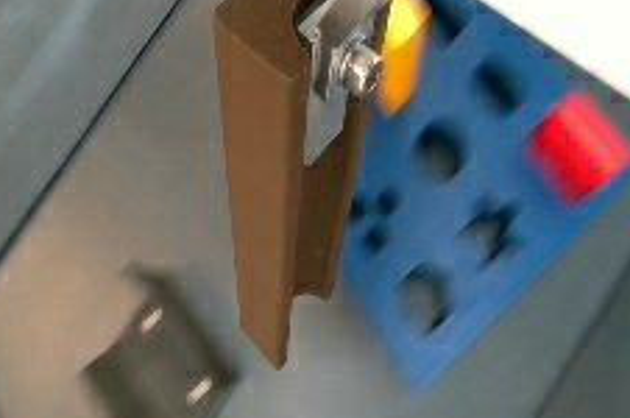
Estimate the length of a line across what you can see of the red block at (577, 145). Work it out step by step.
Real size ≈ 5.9 cm
Edge pixels: (544, 175), (607, 121)
Size in the image = √((607 - 544)² + (175 - 121)²) = 83 px
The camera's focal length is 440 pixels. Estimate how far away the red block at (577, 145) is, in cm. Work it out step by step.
Depth = focal length · real size / size in the image = 440 · 5.9 / 83 = 31.3 cm
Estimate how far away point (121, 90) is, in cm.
52.4
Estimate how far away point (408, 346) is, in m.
0.358
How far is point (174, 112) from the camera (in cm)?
50.2
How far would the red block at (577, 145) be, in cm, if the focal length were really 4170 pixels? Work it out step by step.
Depth = focal length · real size / size in the image = 4170 · 5.9 / 83 = 296.4 cm
